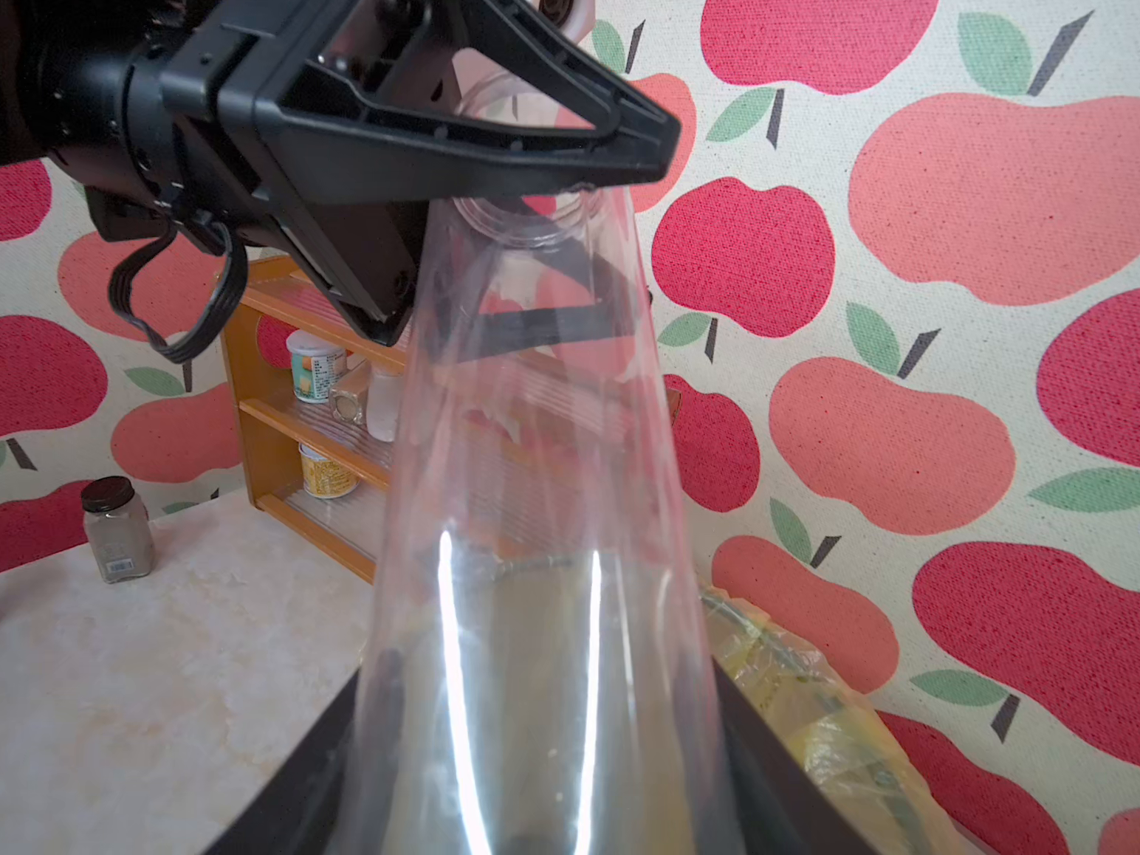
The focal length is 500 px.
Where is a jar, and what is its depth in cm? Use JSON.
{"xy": [117, 514], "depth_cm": 52.3}
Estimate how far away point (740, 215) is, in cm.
49.6
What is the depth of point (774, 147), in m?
0.463
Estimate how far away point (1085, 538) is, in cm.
38.1
